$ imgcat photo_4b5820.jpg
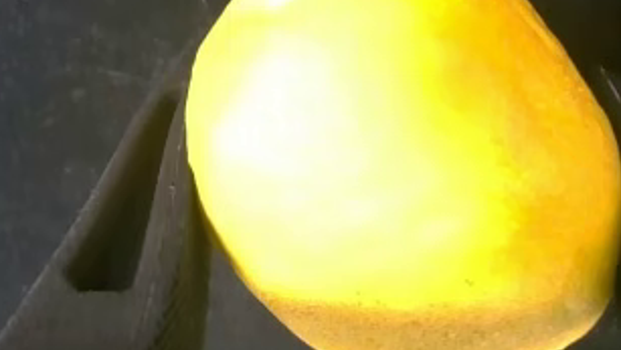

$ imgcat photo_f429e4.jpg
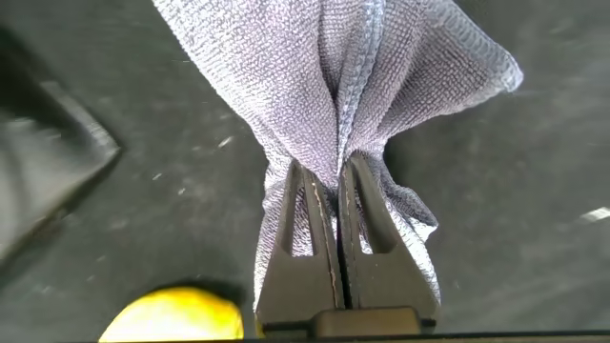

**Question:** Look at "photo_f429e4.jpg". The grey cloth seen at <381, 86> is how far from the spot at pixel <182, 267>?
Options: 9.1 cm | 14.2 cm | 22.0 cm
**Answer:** 14.2 cm

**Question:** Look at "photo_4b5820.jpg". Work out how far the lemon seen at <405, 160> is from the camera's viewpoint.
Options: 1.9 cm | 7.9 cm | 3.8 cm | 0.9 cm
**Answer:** 7.9 cm

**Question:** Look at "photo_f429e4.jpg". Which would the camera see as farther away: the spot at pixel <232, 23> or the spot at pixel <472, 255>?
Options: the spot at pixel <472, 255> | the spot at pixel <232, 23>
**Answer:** the spot at pixel <472, 255>

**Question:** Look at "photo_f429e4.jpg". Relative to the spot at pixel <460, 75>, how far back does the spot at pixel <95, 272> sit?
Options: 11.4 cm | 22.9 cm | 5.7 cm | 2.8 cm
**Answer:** 5.7 cm

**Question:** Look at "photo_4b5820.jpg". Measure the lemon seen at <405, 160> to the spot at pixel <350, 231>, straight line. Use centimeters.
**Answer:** 1.2 cm

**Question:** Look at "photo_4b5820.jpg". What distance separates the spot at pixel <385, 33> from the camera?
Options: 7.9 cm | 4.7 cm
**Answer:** 7.9 cm

